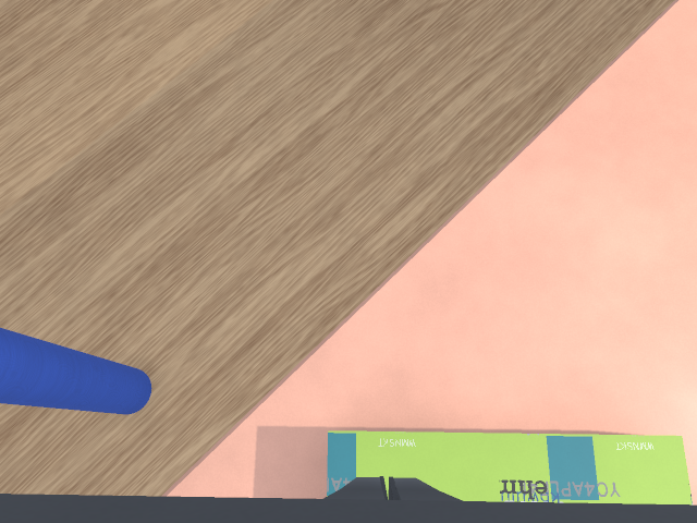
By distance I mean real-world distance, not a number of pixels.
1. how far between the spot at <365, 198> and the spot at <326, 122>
0.21 m
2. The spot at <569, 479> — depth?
0.24 m
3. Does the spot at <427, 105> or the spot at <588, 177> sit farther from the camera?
the spot at <427, 105>
